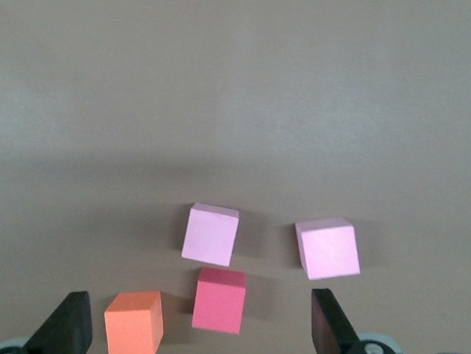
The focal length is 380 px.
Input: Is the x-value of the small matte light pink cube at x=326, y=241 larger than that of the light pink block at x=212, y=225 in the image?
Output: yes
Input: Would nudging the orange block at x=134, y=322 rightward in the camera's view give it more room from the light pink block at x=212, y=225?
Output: no
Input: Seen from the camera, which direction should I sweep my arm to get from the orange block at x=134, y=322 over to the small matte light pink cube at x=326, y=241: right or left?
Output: right
